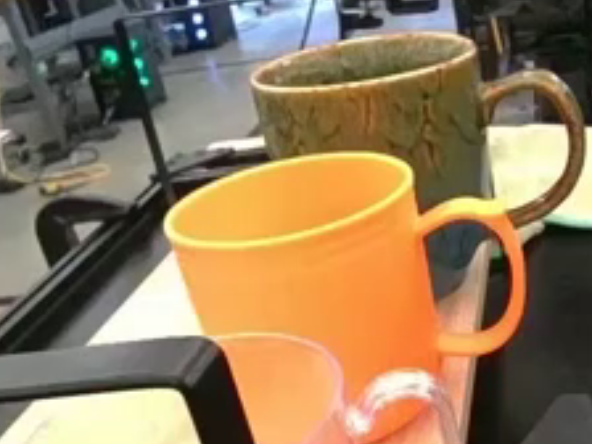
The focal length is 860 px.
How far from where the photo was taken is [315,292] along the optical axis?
0.273 m

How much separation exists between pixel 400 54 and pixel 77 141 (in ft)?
14.077

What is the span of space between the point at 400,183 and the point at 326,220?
0.131 feet

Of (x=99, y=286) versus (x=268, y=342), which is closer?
(x=268, y=342)

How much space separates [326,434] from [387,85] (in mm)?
192

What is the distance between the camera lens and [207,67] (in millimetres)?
5225

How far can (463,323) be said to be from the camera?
15.19 inches

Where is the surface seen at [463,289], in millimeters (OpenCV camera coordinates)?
(82, 33, 418)

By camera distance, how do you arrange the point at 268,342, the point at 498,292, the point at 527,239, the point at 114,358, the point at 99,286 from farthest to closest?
the point at 99,286 → the point at 527,239 → the point at 498,292 → the point at 268,342 → the point at 114,358

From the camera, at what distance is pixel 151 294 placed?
0.506 metres

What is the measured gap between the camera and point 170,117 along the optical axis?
430.0 centimetres

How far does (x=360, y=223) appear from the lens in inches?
10.73

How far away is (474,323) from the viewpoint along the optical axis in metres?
0.390

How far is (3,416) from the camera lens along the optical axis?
502 millimetres

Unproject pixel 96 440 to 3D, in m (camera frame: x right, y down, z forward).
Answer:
(-0.042, 0.048, 0.201)

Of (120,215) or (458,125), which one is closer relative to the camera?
(458,125)

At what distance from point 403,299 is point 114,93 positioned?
4.544 m

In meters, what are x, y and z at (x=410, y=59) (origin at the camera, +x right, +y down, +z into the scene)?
(0.053, -0.075, 0.400)

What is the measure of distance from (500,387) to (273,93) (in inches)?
6.62

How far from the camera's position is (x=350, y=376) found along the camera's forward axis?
0.287 m

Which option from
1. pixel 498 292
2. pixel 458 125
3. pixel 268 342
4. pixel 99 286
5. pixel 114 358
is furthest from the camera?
pixel 99 286

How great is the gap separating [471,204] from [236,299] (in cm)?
8.4

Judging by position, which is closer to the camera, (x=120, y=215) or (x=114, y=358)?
(x=114, y=358)
